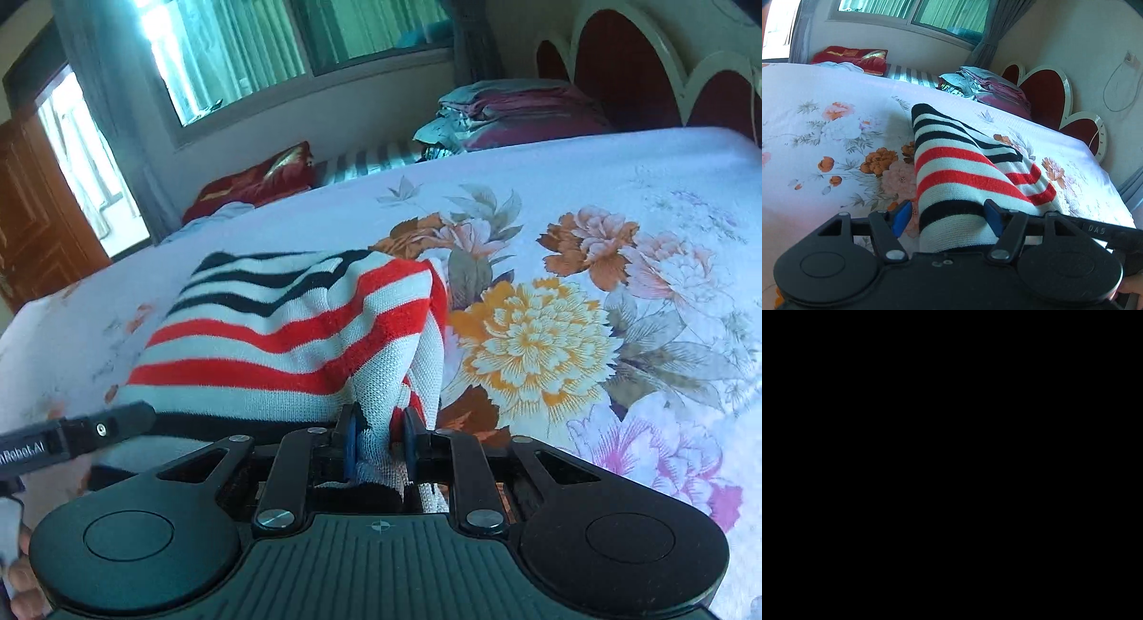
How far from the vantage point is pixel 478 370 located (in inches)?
8.20

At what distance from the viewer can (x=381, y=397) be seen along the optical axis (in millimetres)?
136

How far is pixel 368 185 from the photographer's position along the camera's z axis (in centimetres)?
45.1

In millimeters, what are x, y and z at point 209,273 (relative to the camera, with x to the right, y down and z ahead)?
(-151, -50, 295)

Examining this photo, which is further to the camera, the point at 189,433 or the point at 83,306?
the point at 83,306

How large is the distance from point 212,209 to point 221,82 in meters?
0.984

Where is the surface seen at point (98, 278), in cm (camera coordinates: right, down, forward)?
(-58.4, -10.5, 57.1)

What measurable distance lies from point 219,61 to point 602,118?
77.16 inches

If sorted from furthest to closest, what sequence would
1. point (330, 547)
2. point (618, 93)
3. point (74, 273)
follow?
point (74, 273) → point (618, 93) → point (330, 547)

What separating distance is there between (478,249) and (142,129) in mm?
2138

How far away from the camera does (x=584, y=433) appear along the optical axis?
156 millimetres

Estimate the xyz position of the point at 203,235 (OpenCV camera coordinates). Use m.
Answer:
(-0.286, -0.154, 0.521)

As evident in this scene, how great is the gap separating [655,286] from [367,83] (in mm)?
1761

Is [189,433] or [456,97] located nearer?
[189,433]

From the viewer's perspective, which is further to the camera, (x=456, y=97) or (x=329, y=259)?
(x=456, y=97)

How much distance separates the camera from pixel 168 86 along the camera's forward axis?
55.47 inches

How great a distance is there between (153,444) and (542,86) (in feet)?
3.931

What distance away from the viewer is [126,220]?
3114mm

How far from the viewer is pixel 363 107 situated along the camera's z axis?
60.88 inches

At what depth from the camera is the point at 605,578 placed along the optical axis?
0.035m

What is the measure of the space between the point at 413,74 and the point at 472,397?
5.965 ft

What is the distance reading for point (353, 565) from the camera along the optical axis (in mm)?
46

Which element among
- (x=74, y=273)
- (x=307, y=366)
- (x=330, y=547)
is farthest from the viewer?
(x=74, y=273)
